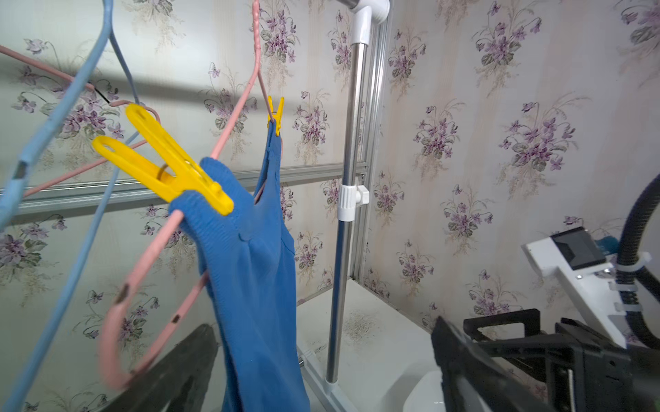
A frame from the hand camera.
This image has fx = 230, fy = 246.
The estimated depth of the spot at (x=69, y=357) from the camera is 41 centimeters.
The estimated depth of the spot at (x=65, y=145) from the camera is 36 centimeters.
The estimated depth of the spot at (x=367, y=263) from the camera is 87 centimeters.
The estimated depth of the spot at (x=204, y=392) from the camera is 9 centimeters.
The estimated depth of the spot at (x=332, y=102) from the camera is 66 centimeters.
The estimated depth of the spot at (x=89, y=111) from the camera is 36 centimeters.
